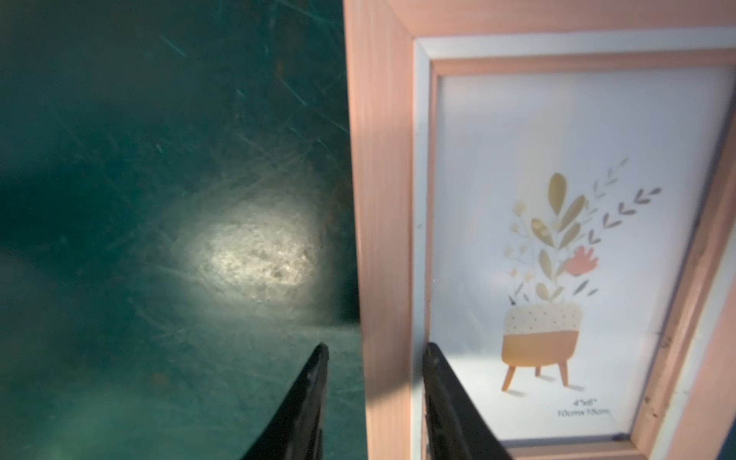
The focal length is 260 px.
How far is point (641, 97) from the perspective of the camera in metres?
0.081

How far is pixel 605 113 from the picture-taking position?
82 mm

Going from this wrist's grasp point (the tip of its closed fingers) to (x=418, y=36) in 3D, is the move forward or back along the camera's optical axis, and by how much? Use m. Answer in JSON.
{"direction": "back", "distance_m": 0.025}

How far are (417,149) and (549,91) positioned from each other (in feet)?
0.152

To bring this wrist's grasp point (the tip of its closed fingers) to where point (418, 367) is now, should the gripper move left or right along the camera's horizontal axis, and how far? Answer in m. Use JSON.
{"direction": "right", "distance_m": 0.019}

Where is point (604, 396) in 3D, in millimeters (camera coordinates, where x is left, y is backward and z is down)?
(-103, -112, 70)

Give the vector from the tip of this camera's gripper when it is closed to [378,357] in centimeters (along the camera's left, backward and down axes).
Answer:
(-0.4, 0.4, -0.6)

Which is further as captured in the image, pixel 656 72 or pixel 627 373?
pixel 627 373

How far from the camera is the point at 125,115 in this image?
0.283 feet

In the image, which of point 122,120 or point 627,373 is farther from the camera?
point 627,373

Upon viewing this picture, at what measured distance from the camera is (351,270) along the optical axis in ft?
0.339

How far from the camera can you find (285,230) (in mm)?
98

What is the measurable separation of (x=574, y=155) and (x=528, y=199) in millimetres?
19

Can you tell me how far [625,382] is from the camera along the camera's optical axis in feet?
0.359

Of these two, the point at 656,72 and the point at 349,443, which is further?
the point at 349,443

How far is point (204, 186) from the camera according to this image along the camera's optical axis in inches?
3.67

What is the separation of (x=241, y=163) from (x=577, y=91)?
0.113 m

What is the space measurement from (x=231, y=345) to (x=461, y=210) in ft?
0.354

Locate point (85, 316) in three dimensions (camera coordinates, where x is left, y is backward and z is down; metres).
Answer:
(0.115, -0.106, 0.036)

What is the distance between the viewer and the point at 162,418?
0.396 feet

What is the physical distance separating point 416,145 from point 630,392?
13.8 cm

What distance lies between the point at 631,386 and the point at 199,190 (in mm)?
190

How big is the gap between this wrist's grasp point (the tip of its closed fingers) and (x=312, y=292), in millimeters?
35

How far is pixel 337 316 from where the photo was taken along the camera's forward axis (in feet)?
0.357

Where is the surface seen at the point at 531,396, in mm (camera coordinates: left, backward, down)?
(-72, -111, 70)
